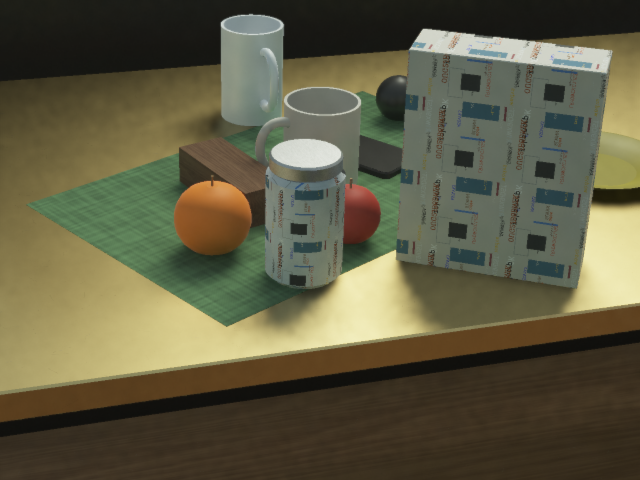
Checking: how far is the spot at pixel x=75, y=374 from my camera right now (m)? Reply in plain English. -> I'd estimate 1.06 metres.
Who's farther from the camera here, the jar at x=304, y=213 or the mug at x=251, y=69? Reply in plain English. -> The mug is deeper.
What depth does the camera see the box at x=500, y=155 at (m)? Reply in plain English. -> The box at x=500, y=155 sits about 1.16 metres away.
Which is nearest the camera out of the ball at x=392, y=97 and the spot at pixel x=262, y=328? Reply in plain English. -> The spot at pixel x=262, y=328 is closest.
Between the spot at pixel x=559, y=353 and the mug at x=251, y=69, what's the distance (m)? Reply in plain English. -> It comes to 1.00 metres.
